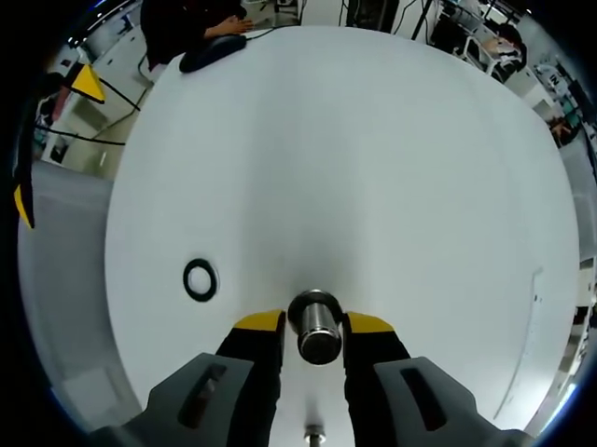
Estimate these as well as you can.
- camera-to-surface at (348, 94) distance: 167 mm
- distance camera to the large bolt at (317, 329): 73 mm
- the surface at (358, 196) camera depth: 148 mm
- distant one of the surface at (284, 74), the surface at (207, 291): the surface at (284, 74)
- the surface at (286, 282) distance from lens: 138 mm
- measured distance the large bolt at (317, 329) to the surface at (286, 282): 68 mm
